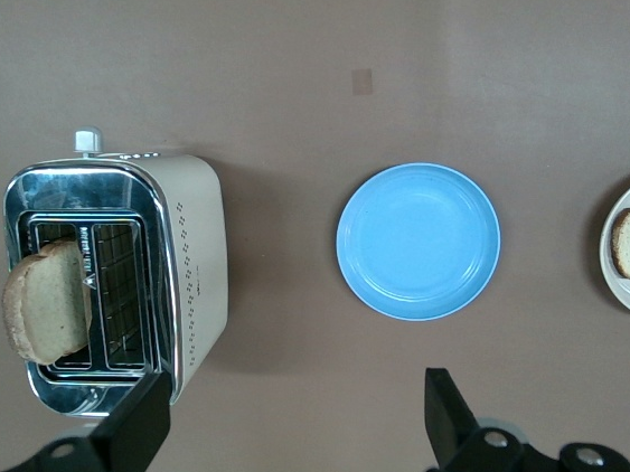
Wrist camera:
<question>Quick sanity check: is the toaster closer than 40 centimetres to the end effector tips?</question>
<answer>Yes</answer>
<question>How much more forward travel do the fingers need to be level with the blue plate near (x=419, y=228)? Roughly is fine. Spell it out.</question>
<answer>Thirty-eight centimetres</answer>
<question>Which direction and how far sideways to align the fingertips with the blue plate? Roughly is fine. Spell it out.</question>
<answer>Right by twelve centimetres</answer>
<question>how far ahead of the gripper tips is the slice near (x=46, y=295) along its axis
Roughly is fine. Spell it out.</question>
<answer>Twenty-one centimetres</answer>
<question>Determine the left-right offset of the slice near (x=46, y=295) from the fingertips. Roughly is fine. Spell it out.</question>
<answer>Left by twenty-three centimetres</answer>
